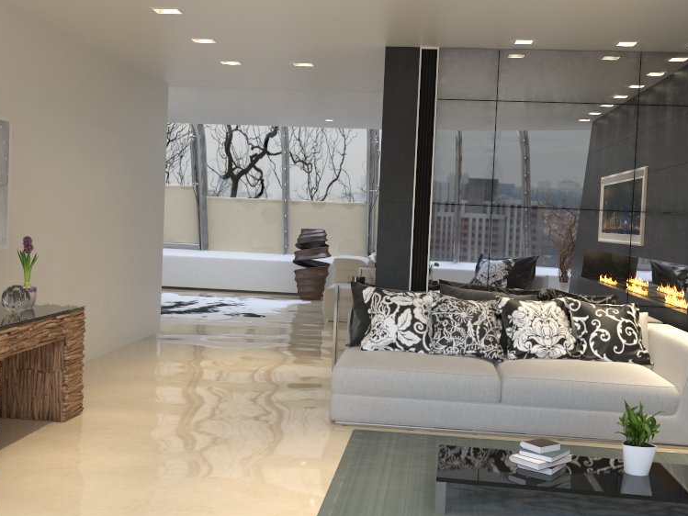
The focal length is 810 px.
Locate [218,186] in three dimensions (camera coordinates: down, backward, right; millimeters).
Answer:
(-1316, -15022, -2325)

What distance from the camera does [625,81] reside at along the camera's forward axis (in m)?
6.68

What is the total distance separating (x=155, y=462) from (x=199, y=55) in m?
4.27

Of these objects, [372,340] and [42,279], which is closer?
[372,340]

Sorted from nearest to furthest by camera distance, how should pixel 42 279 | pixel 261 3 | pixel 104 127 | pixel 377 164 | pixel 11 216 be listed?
pixel 261 3, pixel 11 216, pixel 42 279, pixel 104 127, pixel 377 164

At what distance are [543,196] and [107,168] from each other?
4.11 m

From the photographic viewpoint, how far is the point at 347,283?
7114 mm

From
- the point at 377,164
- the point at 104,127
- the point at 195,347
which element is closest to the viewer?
the point at 104,127

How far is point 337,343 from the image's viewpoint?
7120mm

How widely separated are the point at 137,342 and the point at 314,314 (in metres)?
3.73

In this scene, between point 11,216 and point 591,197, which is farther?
point 591,197

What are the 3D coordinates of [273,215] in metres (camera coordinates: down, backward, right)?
(-0.79, -15.02, -1.31)

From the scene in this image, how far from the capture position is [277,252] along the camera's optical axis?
15254 millimetres

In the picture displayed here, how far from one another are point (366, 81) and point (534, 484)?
560cm

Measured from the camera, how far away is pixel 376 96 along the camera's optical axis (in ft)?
31.8

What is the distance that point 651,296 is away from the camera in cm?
673

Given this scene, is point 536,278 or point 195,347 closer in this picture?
point 536,278

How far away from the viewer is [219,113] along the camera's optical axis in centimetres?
1195

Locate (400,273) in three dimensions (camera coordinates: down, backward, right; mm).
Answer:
(128, -6935, 484)

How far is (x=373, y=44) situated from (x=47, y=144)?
2.80m

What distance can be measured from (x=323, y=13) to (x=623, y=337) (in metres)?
3.25

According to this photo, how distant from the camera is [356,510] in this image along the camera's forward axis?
3.98 m

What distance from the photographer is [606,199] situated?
674 cm
